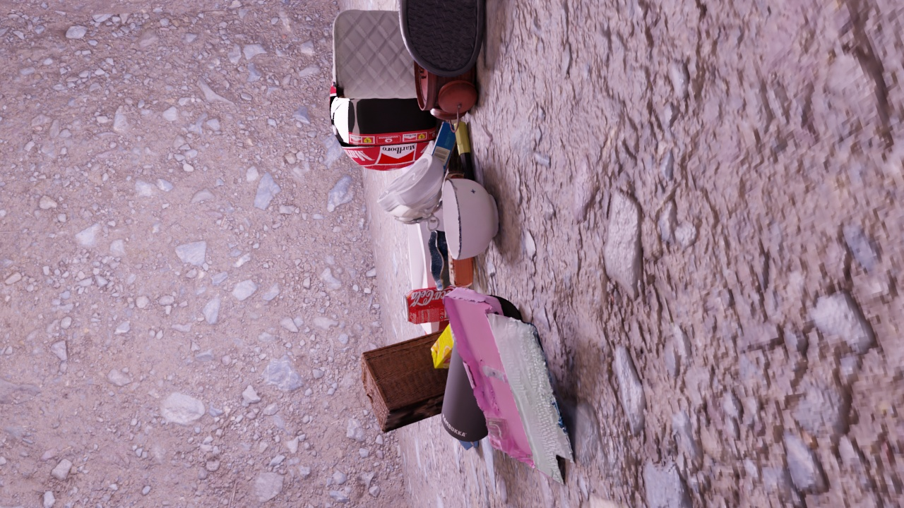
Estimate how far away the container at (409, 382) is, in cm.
113.1
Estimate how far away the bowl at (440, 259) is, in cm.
112.8
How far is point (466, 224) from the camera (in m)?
0.87
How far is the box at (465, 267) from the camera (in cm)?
104.3
